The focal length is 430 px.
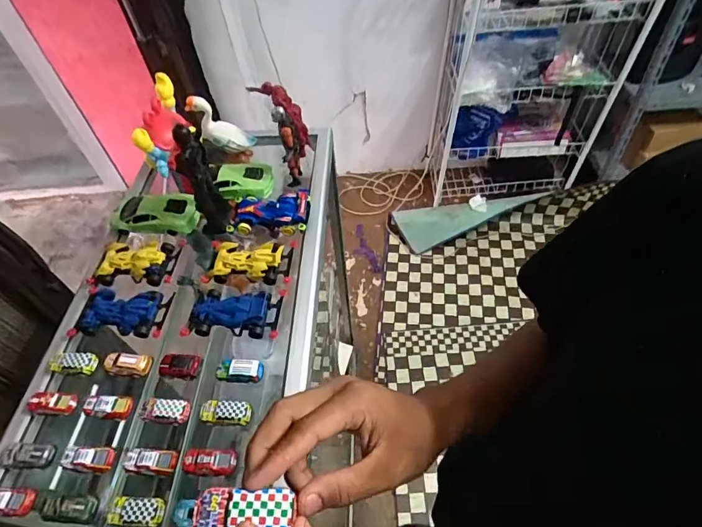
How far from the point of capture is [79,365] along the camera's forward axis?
599mm

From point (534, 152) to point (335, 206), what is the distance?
1.206m

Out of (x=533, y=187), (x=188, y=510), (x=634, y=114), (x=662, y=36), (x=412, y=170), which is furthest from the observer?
(x=412, y=170)

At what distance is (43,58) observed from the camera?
2.004 m

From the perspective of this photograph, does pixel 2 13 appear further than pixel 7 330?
Yes

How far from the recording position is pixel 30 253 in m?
0.816

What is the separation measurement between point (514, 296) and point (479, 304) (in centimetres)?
16.6

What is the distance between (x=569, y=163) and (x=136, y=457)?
210.1cm

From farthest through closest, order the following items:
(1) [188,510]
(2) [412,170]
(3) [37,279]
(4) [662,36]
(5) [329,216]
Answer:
1. (2) [412,170]
2. (4) [662,36]
3. (5) [329,216]
4. (3) [37,279]
5. (1) [188,510]

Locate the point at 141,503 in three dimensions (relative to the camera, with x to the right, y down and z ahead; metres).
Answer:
(-0.239, 0.273, 0.487)

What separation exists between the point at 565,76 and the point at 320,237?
4.531ft

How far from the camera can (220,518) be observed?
0.852ft

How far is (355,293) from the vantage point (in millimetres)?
1969

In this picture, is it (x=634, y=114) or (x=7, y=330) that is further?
(x=634, y=114)

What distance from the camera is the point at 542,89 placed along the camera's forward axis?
5.683 feet

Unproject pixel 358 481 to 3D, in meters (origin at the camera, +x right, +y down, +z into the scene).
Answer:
(0.005, 0.144, 0.283)

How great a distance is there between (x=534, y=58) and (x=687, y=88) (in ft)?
2.081

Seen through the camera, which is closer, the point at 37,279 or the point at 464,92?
the point at 37,279

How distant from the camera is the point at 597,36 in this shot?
176.3 centimetres

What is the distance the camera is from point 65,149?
243.0cm

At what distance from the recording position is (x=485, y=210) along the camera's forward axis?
2.074 meters

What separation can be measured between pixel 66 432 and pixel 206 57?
1664 millimetres

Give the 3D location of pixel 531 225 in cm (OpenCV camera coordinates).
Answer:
(93.1, -19.7, 220.2)
